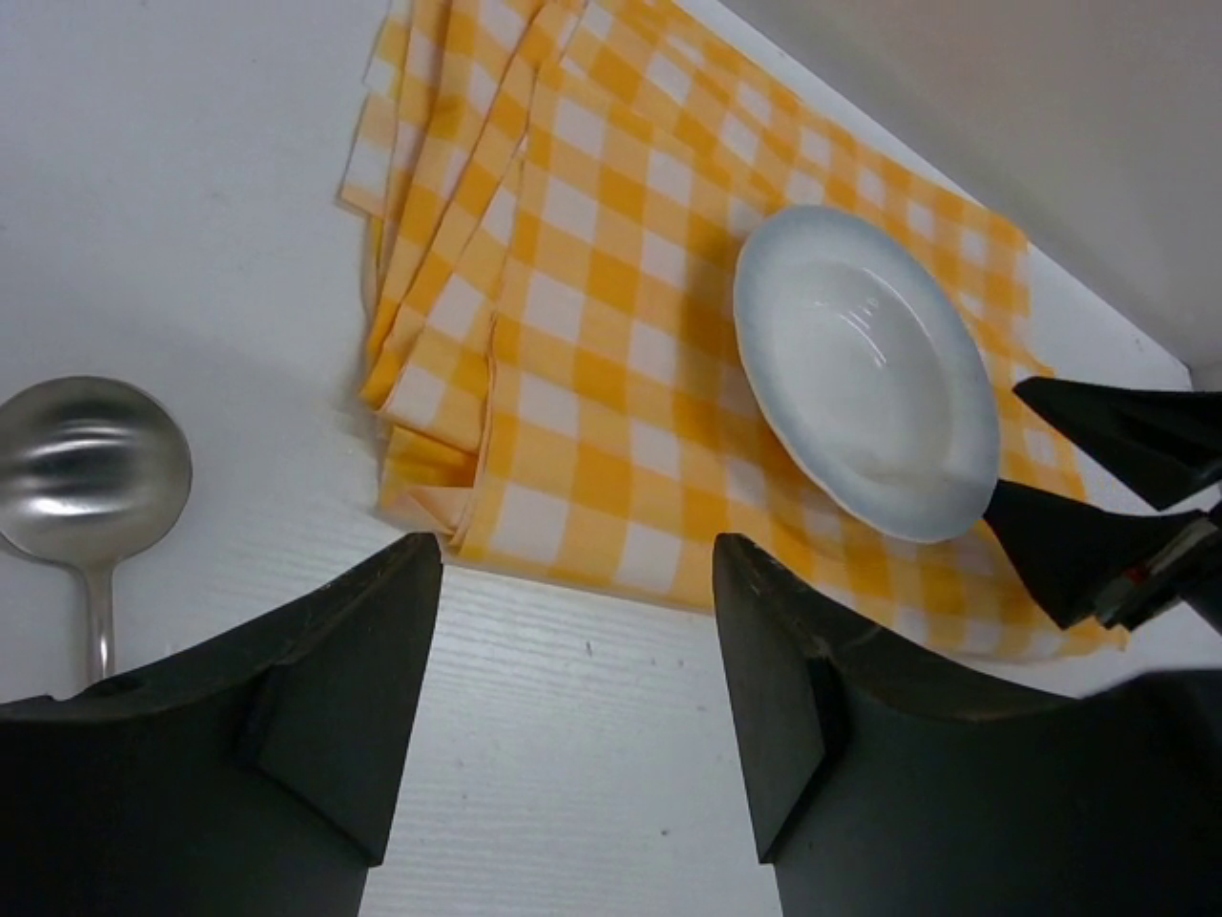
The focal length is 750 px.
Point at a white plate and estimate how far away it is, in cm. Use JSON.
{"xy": [867, 377], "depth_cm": 40.5}
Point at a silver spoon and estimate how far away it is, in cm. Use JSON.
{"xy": [96, 459], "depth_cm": 19.4}
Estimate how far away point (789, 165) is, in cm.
43.7
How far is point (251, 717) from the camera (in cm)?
6.9
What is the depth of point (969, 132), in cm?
56.8
